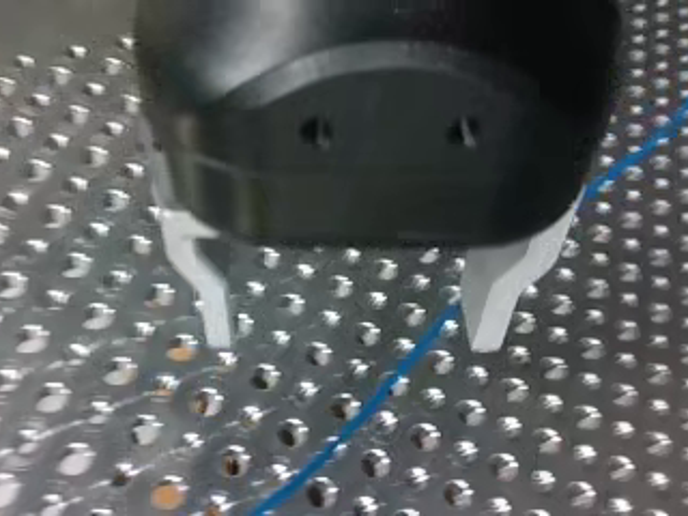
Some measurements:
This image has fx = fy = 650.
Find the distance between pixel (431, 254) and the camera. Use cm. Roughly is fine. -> Depth: 25 cm.
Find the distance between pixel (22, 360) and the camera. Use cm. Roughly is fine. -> Depth: 19 cm.
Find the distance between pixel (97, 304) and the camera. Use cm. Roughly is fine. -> Depth: 21 cm.
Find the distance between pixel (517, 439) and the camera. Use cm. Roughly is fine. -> Depth: 22 cm.
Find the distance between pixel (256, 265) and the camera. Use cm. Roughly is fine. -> Depth: 23 cm.
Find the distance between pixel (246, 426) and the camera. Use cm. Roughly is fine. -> Depth: 20 cm.
